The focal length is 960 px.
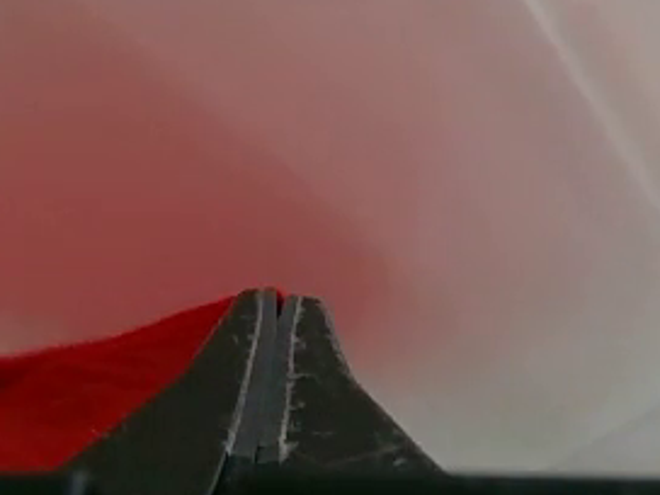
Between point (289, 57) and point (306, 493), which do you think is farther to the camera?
point (289, 57)

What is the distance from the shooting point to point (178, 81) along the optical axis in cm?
49.3

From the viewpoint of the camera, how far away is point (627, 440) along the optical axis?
1.007 meters

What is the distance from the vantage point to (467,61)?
533 mm

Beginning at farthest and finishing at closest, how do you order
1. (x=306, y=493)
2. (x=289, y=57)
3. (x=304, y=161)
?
(x=304, y=161) → (x=289, y=57) → (x=306, y=493)

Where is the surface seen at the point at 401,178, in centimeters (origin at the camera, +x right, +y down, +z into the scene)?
(4.5, -4.4, 59.6)

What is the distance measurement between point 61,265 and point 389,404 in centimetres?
34.6

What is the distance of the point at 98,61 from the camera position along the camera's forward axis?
47.2 cm

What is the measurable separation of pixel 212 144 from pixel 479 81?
0.157m

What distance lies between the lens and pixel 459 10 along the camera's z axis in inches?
19.77

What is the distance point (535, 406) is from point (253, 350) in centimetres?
82.2

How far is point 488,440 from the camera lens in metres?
0.935

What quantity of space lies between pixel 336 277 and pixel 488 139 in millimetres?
147

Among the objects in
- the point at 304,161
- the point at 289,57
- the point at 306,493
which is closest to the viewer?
the point at 306,493

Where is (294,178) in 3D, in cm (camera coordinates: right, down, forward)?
(-2.1, -4.2, 57.2)

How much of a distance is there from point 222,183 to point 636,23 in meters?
0.256

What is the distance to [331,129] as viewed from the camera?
0.547 m

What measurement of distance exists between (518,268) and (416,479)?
0.688m

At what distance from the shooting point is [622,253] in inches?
28.74

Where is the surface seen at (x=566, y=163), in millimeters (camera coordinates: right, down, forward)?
(156, -55, 627)

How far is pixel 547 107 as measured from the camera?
0.580m
